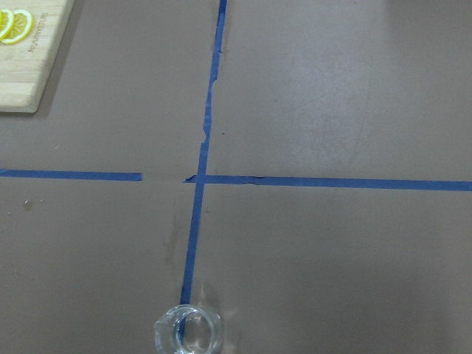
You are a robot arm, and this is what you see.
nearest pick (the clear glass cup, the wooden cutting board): The clear glass cup
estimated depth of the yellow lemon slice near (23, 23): 48.5 cm
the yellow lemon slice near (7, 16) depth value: 48.8 cm
